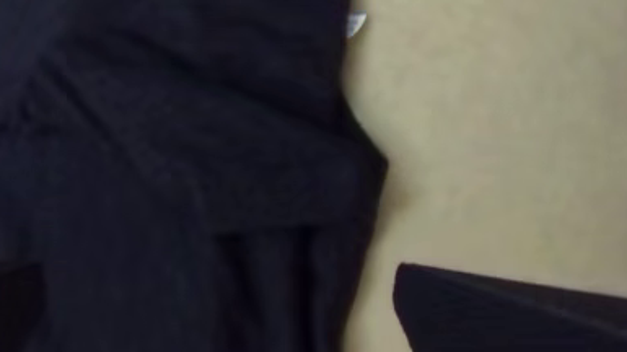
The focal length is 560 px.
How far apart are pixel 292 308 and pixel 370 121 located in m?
0.088

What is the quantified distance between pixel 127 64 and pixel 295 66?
0.273 ft

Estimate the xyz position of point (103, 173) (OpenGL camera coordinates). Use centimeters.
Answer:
(-11.0, 0.0, -27.9)

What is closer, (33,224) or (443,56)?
(443,56)

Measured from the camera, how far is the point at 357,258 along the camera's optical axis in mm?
234

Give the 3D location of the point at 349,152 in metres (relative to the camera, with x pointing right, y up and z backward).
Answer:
(0.015, 0.010, -0.230)

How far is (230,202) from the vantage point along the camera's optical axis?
9.32 inches

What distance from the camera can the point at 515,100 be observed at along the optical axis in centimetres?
23.0

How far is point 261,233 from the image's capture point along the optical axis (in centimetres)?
24.1

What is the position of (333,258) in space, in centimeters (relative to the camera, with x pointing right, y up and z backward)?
(0.9, -3.4, -23.2)

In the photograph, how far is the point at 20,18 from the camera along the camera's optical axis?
307mm

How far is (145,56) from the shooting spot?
259 millimetres

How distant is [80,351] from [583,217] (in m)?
0.250

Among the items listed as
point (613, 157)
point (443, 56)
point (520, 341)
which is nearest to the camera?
point (520, 341)

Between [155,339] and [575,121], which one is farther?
[155,339]

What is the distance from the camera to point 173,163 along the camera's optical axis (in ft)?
0.798

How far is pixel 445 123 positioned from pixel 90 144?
183 mm

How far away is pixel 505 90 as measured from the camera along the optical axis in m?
0.232

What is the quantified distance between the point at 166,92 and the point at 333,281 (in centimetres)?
11.3

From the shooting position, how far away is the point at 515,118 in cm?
22.9

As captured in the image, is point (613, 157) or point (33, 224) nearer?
point (613, 157)

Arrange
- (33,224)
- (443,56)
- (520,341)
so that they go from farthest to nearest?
(33,224) > (443,56) > (520,341)

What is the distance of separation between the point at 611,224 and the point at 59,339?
27.5cm
